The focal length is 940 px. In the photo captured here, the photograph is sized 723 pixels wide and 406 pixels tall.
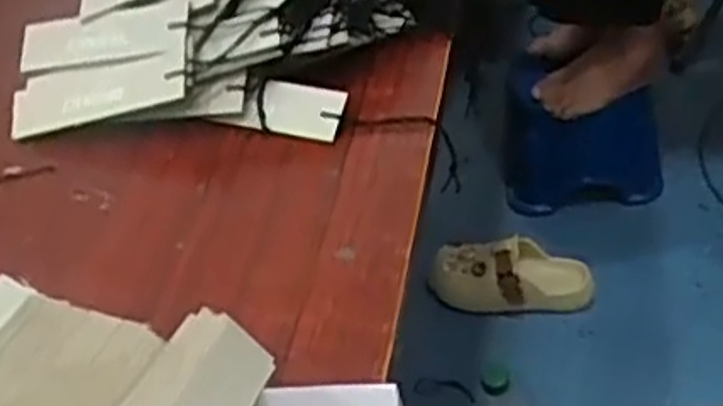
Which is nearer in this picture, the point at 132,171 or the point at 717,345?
the point at 132,171

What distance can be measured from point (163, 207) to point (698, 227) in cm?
108.4

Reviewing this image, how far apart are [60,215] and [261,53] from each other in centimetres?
15.2

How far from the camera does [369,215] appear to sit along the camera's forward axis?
52.9cm

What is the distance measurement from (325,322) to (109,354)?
0.374 ft

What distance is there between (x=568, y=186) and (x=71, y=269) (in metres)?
1.097

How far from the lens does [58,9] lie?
0.669m

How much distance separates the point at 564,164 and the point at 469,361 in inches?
14.84

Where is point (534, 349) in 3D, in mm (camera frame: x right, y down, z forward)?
(247, 210, 1331)

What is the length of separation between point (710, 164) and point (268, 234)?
112.3 centimetres

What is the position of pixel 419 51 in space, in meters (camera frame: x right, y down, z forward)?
(0.040, -0.102, 0.647)

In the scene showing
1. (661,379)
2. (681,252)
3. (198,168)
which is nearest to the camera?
(198,168)

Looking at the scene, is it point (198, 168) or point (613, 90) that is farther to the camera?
point (613, 90)

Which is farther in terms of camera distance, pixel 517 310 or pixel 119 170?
pixel 517 310

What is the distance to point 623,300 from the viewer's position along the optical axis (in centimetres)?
138.8

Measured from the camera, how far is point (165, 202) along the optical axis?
584 mm

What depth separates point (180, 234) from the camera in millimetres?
558

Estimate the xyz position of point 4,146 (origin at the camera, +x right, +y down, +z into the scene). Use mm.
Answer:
(-222, -34, 645)

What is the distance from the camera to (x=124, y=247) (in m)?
0.561

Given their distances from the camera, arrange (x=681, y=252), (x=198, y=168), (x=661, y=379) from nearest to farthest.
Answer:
(x=198, y=168) < (x=661, y=379) < (x=681, y=252)

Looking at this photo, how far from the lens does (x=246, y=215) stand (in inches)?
21.89

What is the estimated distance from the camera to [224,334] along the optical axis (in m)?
0.407

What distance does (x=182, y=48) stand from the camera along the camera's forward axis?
60.3 cm
